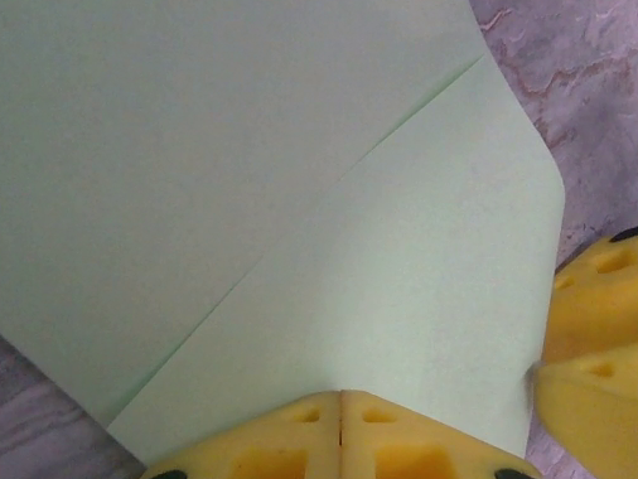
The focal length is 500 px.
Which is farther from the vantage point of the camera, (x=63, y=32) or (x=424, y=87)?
(x=424, y=87)

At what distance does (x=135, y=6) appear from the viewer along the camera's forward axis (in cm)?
6.1

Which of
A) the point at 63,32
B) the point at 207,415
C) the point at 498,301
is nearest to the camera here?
the point at 63,32

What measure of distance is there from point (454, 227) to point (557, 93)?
52 millimetres

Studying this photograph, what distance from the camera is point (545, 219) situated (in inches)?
5.13

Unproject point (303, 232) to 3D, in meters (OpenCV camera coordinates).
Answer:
(-0.003, -0.001, 0.083)

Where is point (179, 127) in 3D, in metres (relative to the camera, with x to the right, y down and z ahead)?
(-0.019, -0.015, 0.068)

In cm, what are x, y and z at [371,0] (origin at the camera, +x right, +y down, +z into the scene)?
(0.9, -4.1, 8.4)

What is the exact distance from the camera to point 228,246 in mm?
75

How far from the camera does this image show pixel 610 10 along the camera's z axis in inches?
5.41

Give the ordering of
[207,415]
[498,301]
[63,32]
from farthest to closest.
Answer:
[498,301] → [207,415] → [63,32]

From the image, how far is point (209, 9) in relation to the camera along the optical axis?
0.067 m

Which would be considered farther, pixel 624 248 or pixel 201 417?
pixel 624 248

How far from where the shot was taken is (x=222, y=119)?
7.1 centimetres

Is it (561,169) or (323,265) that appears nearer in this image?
(323,265)

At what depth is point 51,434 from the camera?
6.4cm

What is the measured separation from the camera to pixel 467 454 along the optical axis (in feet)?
0.216

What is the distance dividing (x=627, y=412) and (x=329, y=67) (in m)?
0.083

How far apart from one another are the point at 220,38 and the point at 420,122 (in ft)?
0.142

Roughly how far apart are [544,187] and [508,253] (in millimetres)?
22

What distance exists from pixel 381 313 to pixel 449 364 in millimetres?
28

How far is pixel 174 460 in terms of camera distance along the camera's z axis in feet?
0.219
